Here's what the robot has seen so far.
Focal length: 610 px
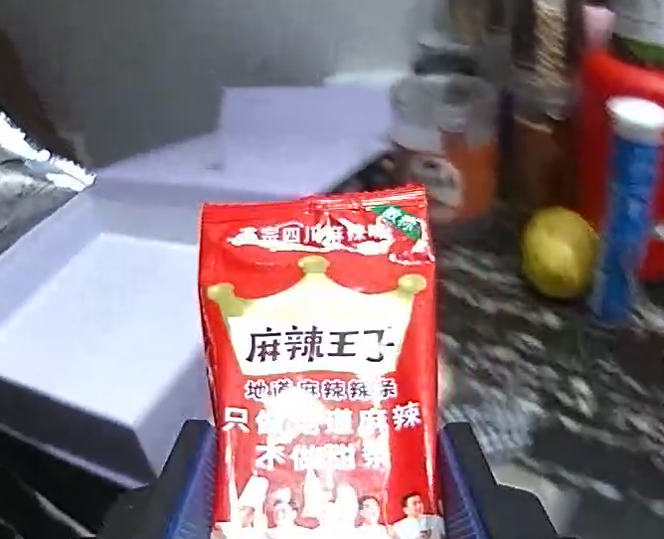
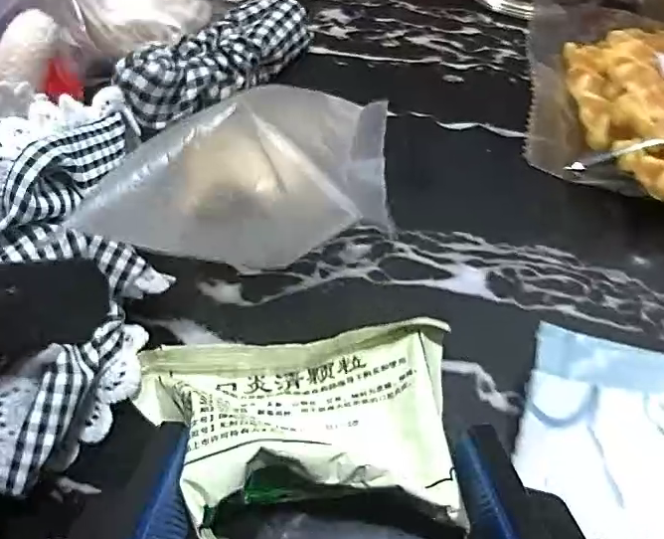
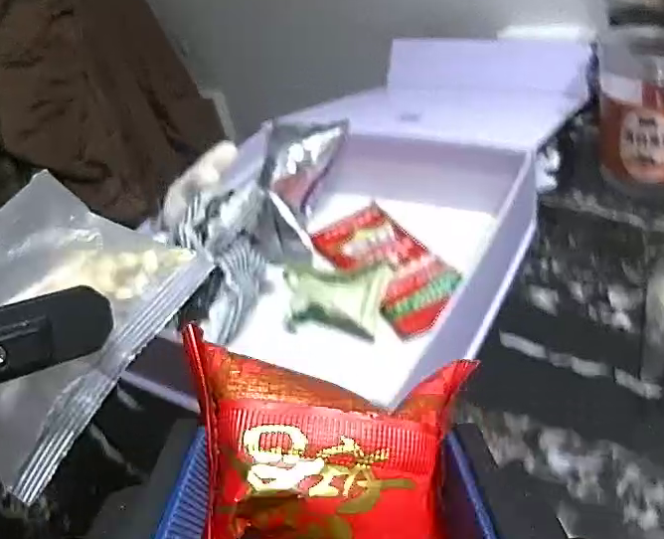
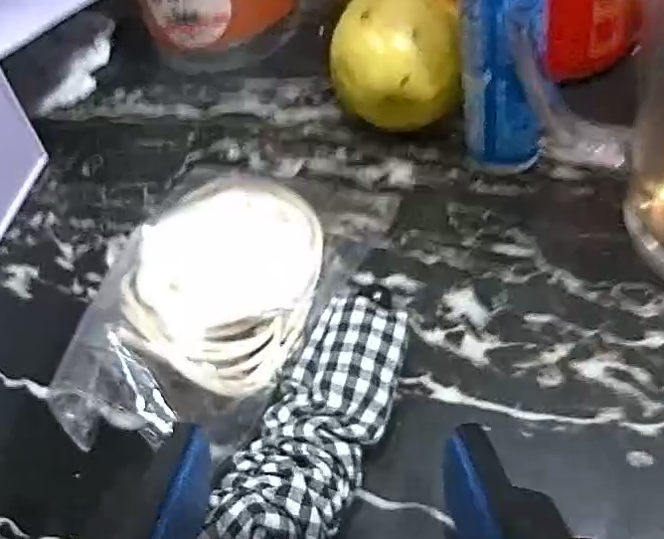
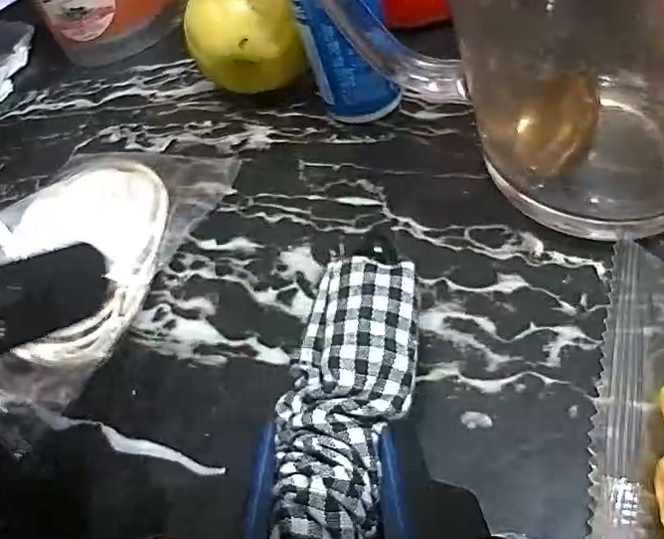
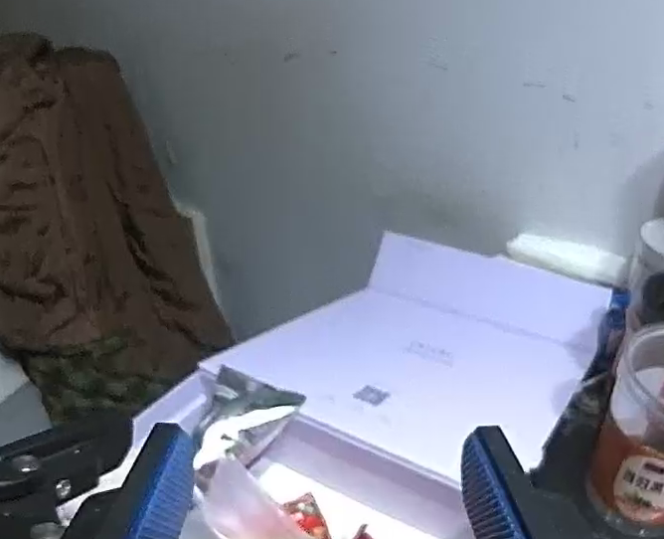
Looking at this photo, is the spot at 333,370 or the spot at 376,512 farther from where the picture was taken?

spot at 333,370

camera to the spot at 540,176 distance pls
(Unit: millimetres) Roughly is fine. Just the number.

543

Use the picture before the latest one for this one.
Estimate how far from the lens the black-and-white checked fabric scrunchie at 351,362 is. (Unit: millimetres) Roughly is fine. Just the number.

139

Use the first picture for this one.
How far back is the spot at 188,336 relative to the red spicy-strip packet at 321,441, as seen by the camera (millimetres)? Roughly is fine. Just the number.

288

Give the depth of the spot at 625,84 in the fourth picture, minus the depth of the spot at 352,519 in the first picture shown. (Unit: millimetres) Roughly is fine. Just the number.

128

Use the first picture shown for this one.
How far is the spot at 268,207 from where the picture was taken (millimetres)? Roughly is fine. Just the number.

157

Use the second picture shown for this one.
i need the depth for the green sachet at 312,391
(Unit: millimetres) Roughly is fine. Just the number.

135

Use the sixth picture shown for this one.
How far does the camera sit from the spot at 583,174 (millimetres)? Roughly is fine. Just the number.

512

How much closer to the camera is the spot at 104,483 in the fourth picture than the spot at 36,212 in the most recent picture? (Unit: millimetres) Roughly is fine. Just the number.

594

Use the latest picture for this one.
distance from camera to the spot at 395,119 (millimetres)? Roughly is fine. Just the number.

630

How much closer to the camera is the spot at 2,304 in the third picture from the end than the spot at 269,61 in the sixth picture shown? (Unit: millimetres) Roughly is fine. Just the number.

499

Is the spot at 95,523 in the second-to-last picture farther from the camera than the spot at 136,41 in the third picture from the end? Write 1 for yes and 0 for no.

0

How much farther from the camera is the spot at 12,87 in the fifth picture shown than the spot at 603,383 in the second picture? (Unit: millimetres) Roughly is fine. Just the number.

174

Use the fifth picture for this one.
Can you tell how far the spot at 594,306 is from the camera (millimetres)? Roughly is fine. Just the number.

145

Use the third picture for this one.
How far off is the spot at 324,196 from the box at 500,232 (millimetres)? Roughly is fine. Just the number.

192

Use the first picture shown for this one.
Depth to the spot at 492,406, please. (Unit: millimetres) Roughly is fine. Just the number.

333

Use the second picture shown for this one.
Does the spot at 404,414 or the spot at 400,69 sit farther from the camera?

spot at 400,69

